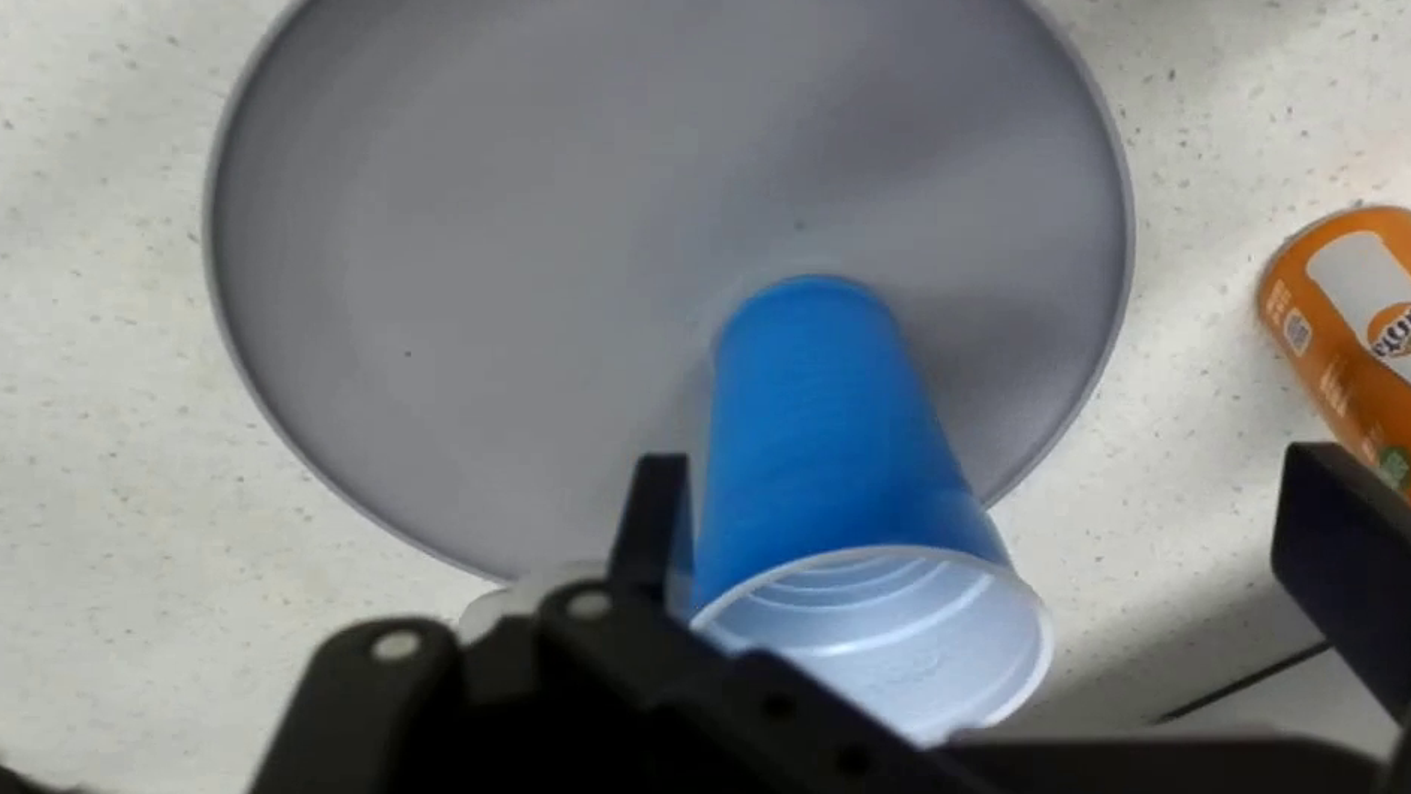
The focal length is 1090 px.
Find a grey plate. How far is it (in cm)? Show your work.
Location: (659, 84)
Endpoints: (210, 276), (1111, 127)
Apparent size = √((1111 - 210)² + (276 - 127)²) = 913 px
Physical size ≈ 25.0 cm
Distance from the camera = focal length × physical size / apparent size = 1090 × 25.0 / 913 = 29.8 cm
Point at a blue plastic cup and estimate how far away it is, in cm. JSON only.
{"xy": [866, 588], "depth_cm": 31.3}
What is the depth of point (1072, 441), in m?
0.391
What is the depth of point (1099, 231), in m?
0.320
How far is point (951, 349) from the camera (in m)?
0.351
